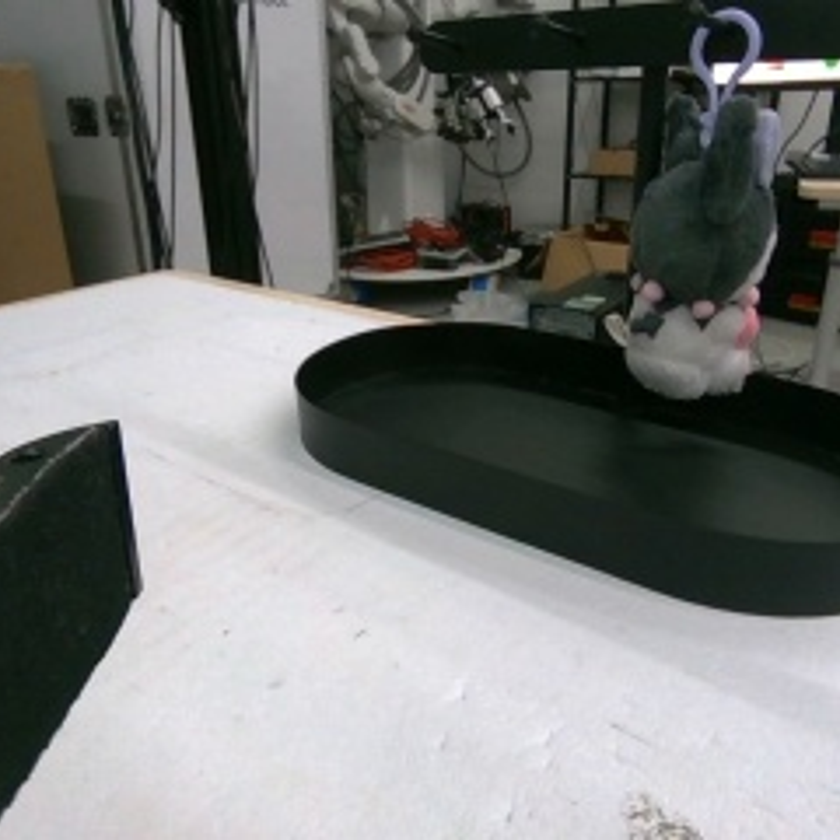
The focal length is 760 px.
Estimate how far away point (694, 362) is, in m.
0.337
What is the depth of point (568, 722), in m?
0.211
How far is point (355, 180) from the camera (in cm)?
326.8
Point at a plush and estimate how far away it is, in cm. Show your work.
Location: (705, 229)
Opposite edges: (668, 396), (728, 98)
Apparent size = √((728 − 668)² + (396 − 98)²) = 304 px
True size ≈ 12.7 cm
Depth = focal length × true size ÷ apparent size = 760 × 12.7 ÷ 304 = 31.8 cm
